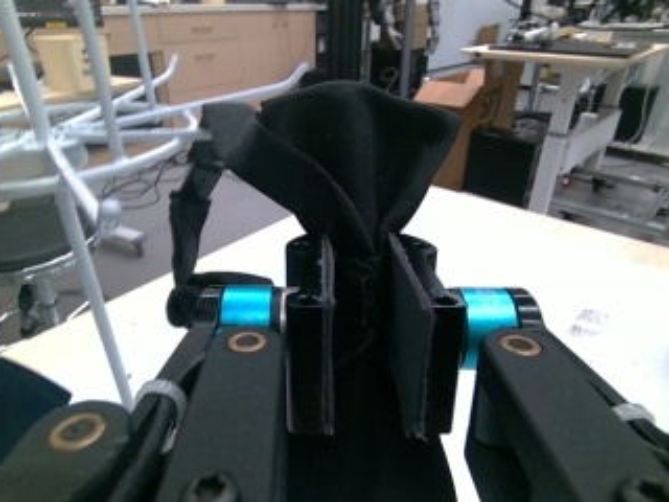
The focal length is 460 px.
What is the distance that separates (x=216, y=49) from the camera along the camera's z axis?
8.977 ft

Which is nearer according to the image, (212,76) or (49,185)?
(49,185)

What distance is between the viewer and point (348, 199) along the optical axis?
0.332 ft

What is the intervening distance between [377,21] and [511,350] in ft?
12.21

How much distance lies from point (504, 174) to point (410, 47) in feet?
5.66

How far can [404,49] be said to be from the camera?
3332 millimetres

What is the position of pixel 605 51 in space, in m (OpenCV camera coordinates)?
(1.001, -0.740, 1.715)

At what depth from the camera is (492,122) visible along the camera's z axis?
2.31m

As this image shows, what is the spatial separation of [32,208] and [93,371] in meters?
0.98

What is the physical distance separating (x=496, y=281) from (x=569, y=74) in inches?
64.25

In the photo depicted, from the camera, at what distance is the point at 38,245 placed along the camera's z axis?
0.95 meters

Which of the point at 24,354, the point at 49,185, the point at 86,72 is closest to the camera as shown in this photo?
the point at 49,185

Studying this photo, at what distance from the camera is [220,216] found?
6.706 ft

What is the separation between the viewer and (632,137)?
290.5cm

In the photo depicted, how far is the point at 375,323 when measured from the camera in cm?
9.7

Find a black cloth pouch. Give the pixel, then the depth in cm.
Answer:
(356,157), 10.5 cm

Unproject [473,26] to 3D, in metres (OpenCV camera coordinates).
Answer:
(1.257, -2.038, 4.152)

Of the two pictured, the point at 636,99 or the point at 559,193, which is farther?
the point at 636,99
